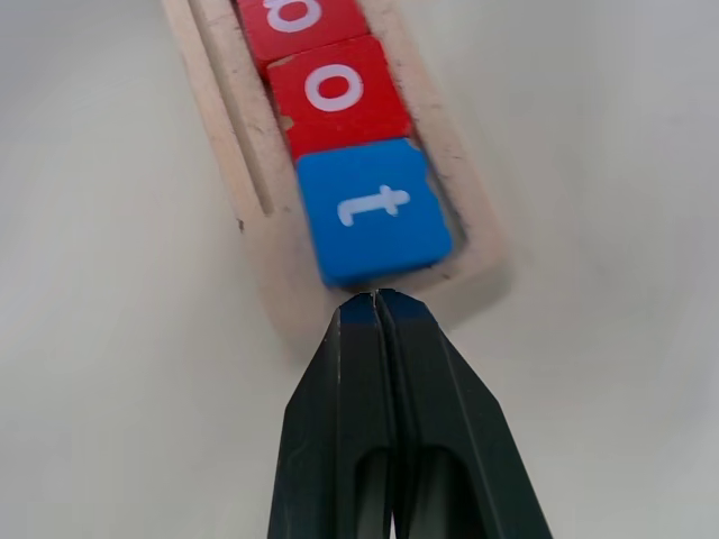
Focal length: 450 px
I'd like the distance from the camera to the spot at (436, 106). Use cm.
The camera is 12.9 cm from the spot at (436, 106).
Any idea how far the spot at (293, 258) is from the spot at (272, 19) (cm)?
Around 7.3 cm.
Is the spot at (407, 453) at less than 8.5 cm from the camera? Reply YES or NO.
YES
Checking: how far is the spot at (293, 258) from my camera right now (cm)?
Roughly 11.7 cm from the viewpoint.
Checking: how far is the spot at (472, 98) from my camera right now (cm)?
About 14.0 cm from the camera.
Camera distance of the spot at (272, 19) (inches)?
The camera is 5.1 in from the spot at (272, 19).
